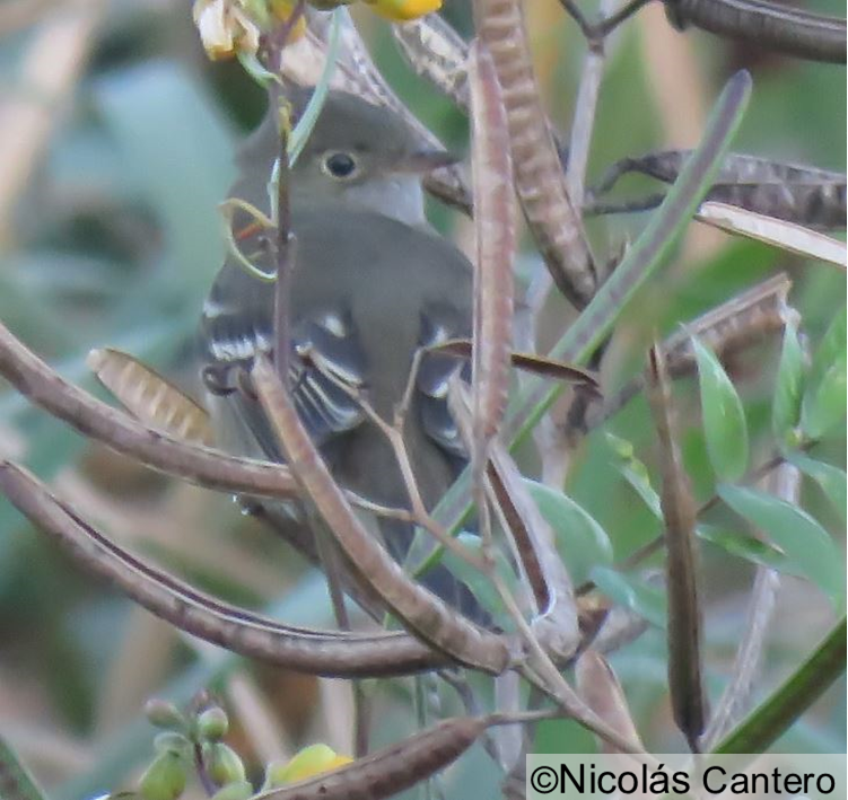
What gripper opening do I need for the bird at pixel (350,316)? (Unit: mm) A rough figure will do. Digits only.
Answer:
59
